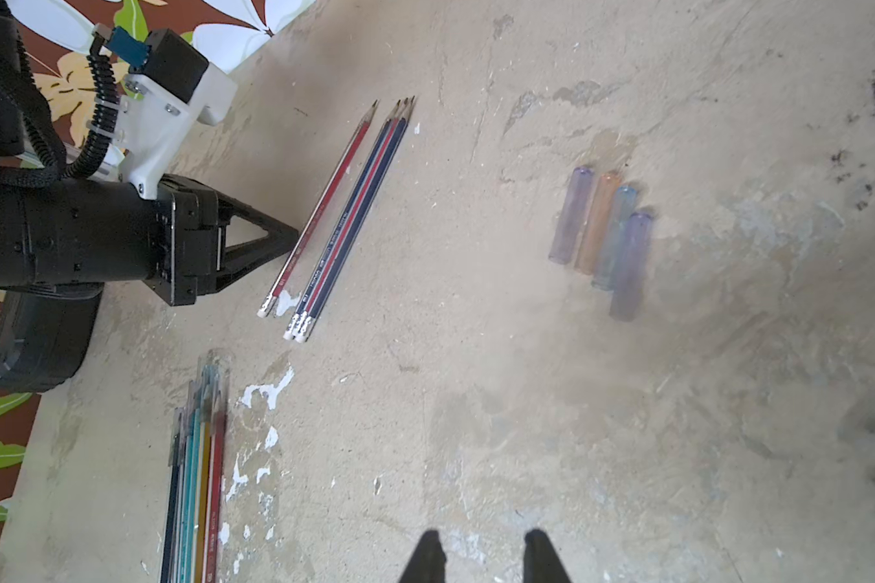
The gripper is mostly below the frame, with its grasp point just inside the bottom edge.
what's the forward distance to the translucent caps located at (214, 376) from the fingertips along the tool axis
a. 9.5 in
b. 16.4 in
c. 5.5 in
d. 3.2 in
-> a.
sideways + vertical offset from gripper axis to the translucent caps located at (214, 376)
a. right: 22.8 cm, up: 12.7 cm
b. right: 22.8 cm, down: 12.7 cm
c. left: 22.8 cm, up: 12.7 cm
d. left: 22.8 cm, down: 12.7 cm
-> d.
